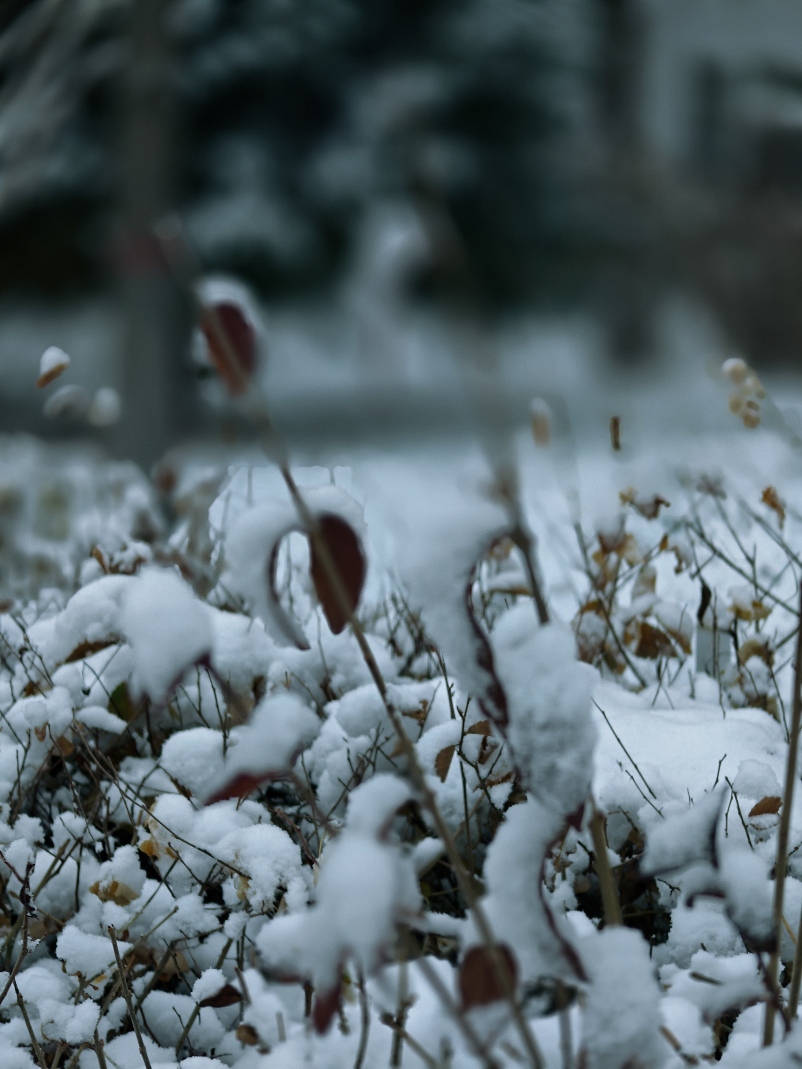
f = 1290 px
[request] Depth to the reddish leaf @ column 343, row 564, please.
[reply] 38.1 cm
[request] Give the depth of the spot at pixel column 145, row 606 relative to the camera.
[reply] 36.3 cm
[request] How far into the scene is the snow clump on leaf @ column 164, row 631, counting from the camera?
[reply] 36.0 cm
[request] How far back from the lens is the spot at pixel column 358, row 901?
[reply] 30.9 cm
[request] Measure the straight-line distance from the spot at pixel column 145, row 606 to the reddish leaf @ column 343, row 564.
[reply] 5.9 cm
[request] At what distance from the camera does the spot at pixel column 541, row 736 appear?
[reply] 36.0 cm
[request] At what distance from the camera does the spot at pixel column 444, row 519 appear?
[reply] 36.6 cm
